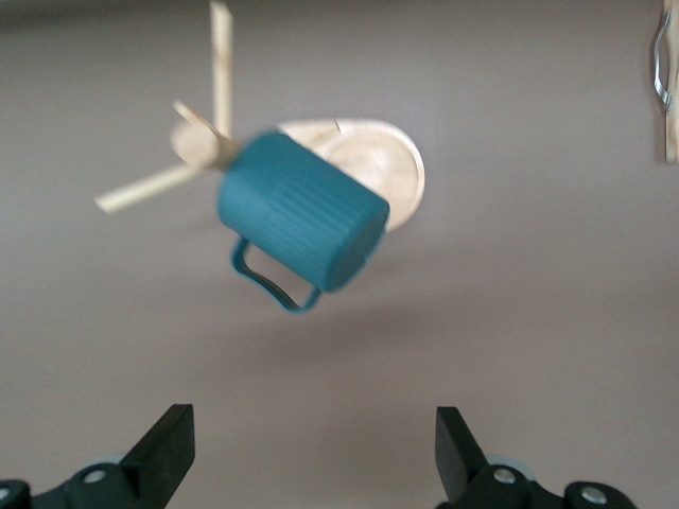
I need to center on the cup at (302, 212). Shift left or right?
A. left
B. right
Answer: A. left
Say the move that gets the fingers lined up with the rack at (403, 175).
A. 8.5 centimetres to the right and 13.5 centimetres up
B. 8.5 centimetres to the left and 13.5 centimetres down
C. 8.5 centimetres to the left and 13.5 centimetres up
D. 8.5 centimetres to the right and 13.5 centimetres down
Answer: A. 8.5 centimetres to the right and 13.5 centimetres up
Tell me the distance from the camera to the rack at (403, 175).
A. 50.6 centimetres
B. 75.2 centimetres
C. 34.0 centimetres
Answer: A. 50.6 centimetres
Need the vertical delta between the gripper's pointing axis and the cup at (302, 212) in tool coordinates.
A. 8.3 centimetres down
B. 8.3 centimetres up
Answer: B. 8.3 centimetres up
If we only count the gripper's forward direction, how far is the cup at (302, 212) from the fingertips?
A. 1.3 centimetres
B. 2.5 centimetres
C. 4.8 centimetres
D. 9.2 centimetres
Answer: D. 9.2 centimetres
